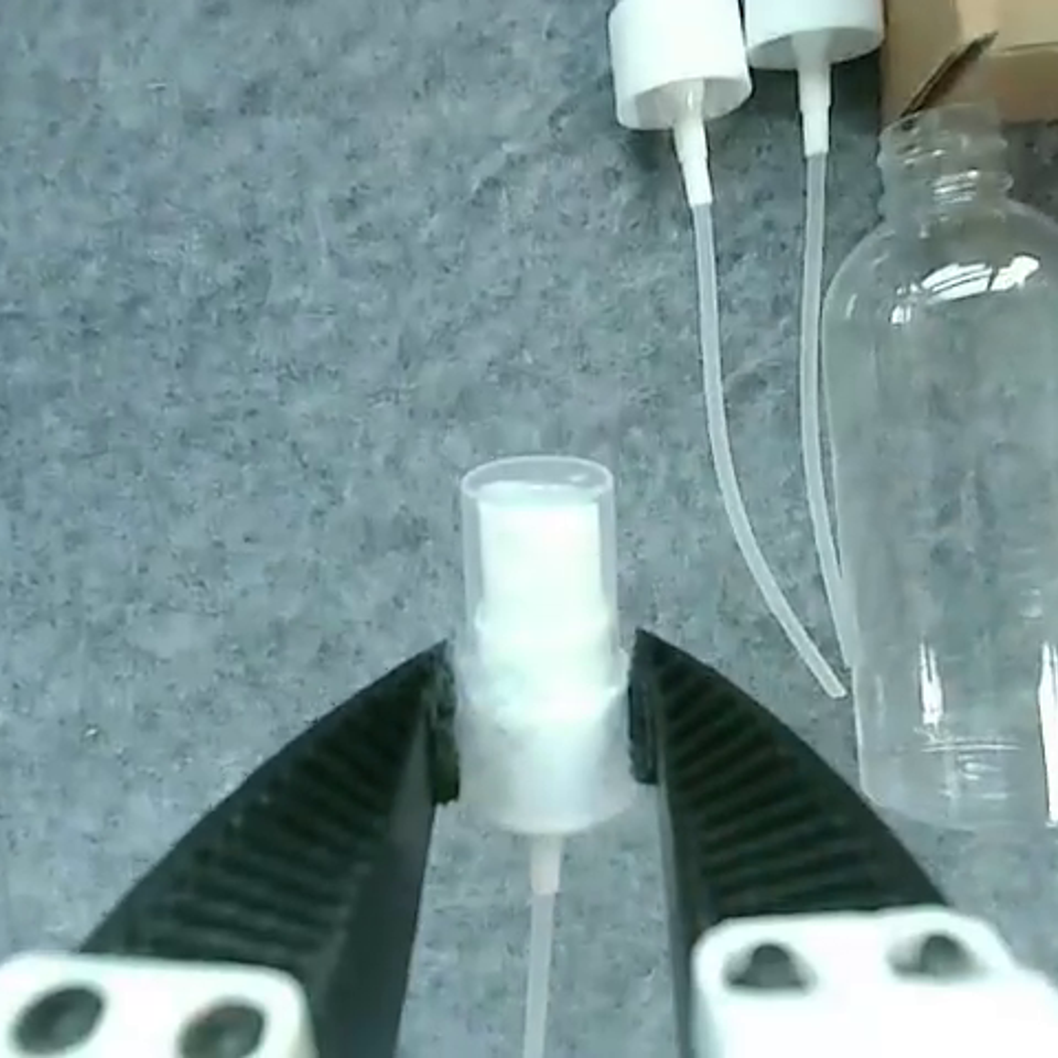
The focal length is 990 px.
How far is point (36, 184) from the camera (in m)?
0.192
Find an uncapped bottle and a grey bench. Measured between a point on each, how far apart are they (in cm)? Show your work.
Uncapped bottle: pixel (964, 463), depth ≈ 18.1 cm
Grey bench: pixel (155, 331), depth ≈ 19.2 cm
Offset in the image plane ≈ 15.3 cm
Depth offset = 19.2 − 18.1 = 1.1 cm
Total distance = √(offset in the image plane² + depth offset²) = √(15.3² + 1.1²) = 15.3 cm
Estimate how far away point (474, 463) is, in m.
0.189
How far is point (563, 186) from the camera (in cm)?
18.3
